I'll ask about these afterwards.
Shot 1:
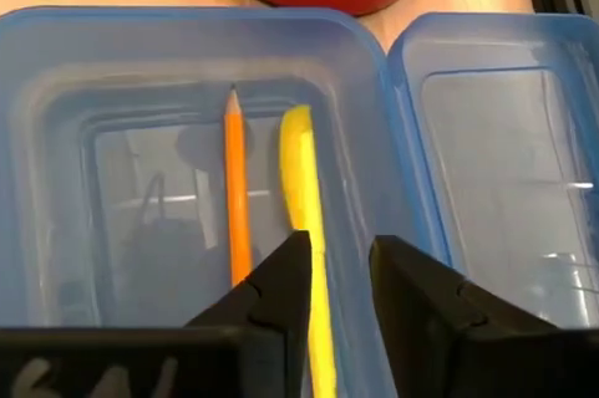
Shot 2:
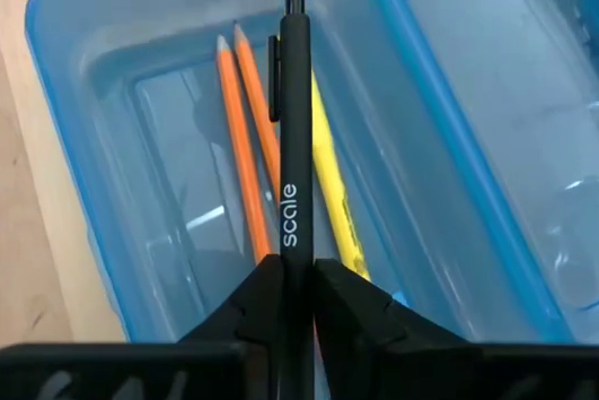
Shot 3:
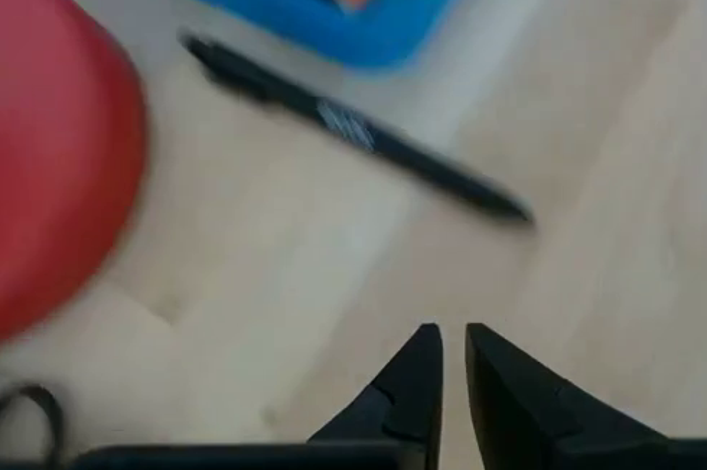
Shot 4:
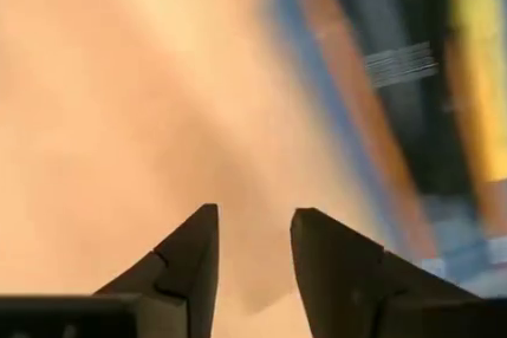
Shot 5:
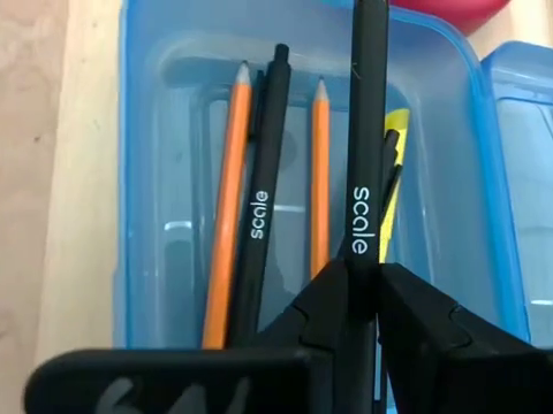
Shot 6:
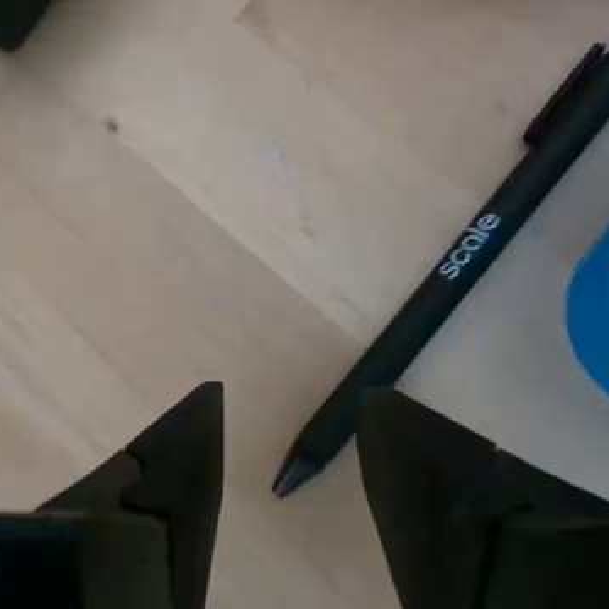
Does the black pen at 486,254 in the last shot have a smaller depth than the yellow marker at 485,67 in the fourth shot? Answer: yes
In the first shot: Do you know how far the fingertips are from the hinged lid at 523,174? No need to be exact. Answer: 15 cm
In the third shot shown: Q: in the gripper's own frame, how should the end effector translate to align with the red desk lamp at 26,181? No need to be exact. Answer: left 13 cm; up 3 cm
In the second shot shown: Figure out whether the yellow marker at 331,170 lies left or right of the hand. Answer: right
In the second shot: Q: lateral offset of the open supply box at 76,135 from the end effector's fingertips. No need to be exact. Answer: left 9 cm
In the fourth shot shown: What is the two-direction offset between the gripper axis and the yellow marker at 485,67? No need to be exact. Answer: right 13 cm; up 3 cm
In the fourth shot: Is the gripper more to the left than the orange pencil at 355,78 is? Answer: yes
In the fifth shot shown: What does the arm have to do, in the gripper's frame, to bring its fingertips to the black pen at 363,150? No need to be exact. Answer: right 0 cm; up 3 cm; forward 0 cm
